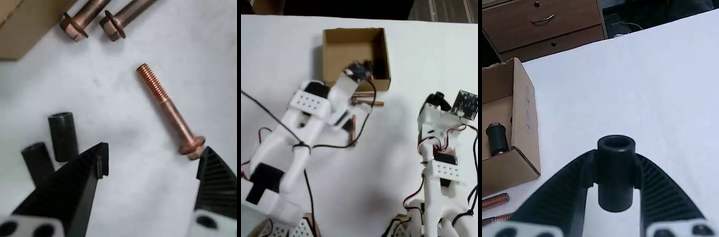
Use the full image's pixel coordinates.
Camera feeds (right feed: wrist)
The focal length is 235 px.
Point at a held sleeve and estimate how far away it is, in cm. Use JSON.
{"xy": [616, 177], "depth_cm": 11.9}
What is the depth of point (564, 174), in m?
0.109
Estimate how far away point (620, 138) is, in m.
0.131
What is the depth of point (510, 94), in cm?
30.8
